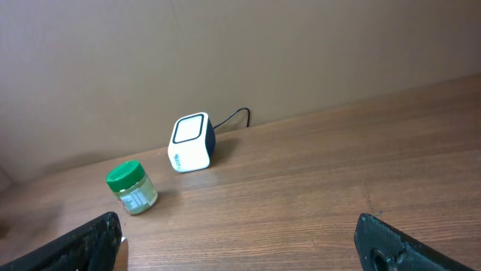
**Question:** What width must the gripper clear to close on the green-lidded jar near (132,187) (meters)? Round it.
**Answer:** 0.07 m.

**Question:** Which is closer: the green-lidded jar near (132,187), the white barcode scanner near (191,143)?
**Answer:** The green-lidded jar.

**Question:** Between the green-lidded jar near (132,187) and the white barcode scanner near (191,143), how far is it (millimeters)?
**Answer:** 143 mm.

